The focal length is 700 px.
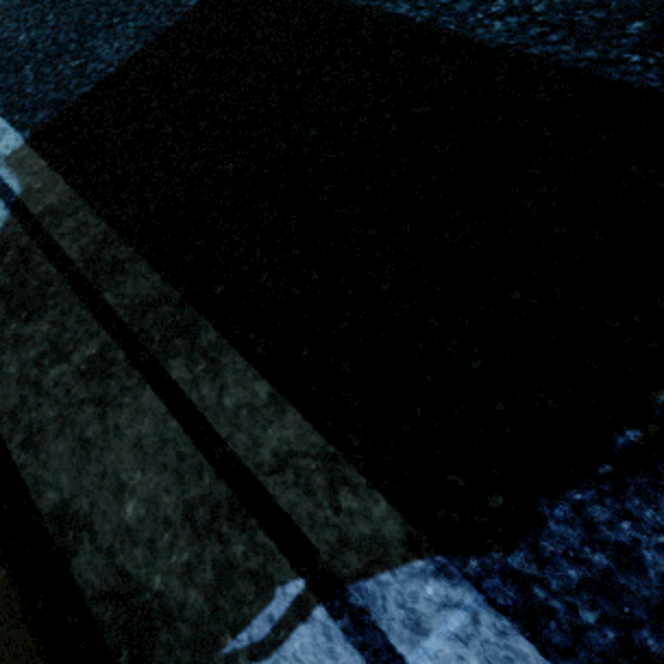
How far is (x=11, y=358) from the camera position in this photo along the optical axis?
7.33ft

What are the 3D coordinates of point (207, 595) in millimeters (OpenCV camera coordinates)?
(-298, 593, 1658)

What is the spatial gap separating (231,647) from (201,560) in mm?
201

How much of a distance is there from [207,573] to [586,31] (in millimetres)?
1985

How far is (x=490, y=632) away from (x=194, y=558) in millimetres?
654

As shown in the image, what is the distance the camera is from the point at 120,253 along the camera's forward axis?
2.35 metres

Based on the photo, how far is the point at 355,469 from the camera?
173cm

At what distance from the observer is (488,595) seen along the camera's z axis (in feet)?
5.03

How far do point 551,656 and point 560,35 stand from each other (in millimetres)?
1814

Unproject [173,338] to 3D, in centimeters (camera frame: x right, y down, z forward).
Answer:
(-49, 2, 208)

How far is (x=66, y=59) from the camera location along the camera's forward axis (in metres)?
3.26

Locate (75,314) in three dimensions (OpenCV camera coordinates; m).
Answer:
(-0.87, -0.06, 2.25)

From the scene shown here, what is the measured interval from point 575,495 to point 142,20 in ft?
9.45

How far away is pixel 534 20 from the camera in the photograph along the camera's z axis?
2.42m

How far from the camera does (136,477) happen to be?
6.11 feet

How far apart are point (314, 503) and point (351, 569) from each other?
165 mm

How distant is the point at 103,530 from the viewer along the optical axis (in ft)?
5.98

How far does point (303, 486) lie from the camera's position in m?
1.74
